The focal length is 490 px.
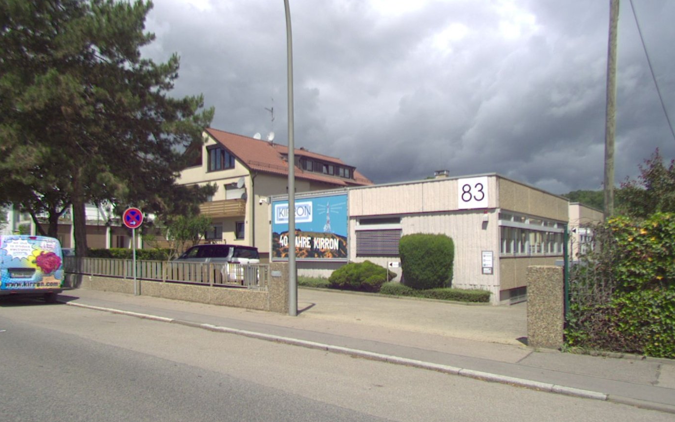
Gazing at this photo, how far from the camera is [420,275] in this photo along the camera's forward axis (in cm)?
1944

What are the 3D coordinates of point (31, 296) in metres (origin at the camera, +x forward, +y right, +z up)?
(13.00, -8.51, -2.31)

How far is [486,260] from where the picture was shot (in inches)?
769

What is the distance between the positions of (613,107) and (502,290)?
1169 centimetres

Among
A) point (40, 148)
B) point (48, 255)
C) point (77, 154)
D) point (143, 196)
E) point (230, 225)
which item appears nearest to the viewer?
point (48, 255)

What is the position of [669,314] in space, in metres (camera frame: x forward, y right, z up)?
(6.61, 4.36, -1.33)

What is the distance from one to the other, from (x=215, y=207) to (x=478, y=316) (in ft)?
80.9

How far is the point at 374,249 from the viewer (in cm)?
2261

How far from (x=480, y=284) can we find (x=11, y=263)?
1607cm

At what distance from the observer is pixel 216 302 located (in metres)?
12.2

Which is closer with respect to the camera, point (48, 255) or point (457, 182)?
point (48, 255)

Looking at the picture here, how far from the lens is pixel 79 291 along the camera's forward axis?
622 inches

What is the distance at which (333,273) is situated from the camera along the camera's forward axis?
22.0 m

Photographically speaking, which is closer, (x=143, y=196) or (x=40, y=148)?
(x=40, y=148)

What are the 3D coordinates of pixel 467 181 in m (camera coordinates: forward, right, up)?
(20.11, 5.25, 1.13)

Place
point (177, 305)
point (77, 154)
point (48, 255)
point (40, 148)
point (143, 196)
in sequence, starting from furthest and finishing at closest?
point (143, 196) → point (77, 154) → point (40, 148) → point (48, 255) → point (177, 305)

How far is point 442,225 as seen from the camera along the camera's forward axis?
20.7 m

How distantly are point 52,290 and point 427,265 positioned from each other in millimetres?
13040

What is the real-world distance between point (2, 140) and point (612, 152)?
16597 millimetres

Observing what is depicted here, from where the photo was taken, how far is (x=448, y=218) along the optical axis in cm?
2060

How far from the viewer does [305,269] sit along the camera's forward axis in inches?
988

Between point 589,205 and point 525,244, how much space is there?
1441 cm

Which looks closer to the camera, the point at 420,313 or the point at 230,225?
the point at 420,313
